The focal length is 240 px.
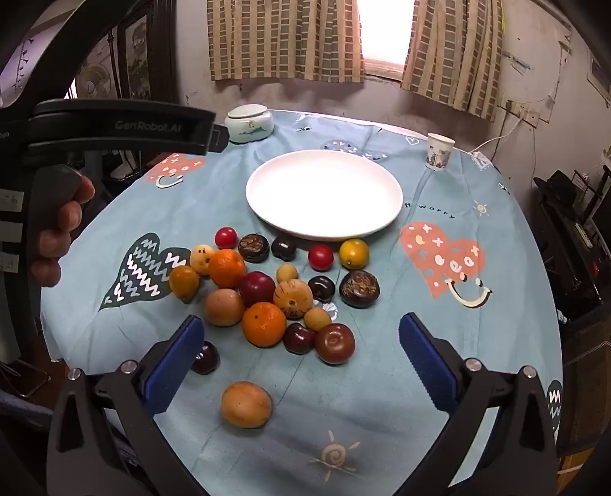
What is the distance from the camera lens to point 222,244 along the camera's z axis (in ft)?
1.000

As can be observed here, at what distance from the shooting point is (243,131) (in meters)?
0.524

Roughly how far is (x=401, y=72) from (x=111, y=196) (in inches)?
88.57

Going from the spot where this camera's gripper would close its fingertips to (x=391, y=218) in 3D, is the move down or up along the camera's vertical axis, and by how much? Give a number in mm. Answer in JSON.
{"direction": "up", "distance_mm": 80}

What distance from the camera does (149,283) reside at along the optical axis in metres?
0.271

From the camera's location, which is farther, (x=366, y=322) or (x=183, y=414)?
(x=366, y=322)

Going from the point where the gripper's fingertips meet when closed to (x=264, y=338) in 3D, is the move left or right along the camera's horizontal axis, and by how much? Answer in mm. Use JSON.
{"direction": "left", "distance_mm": 37}

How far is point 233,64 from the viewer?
0.923 m

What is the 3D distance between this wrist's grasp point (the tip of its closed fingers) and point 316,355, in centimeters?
11.6

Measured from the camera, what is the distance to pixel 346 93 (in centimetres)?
98.7

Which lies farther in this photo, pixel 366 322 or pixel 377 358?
pixel 366 322

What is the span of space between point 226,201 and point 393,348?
33.9 cm

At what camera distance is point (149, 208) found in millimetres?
377

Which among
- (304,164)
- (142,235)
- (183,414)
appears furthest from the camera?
(304,164)

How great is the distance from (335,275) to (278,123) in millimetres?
573

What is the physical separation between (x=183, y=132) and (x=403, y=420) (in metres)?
0.277

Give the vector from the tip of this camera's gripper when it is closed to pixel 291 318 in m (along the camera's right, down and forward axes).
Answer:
(-0.013, 0.037, 0.112)

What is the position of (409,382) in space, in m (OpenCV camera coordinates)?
(0.110, 0.137, 0.194)

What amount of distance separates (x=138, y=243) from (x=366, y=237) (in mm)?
362

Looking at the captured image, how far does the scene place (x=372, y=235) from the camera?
330 millimetres

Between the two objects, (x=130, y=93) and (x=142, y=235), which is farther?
(x=130, y=93)

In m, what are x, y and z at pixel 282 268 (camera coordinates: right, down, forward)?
(-0.024, 0.023, 0.270)

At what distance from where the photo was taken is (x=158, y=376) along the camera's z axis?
0.064 metres

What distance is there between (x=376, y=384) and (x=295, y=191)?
318mm

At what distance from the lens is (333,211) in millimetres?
359

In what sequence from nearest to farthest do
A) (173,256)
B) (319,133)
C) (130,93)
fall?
(173,256)
(319,133)
(130,93)

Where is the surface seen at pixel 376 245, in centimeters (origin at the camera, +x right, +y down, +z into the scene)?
(10.2, -0.5, 31.6)
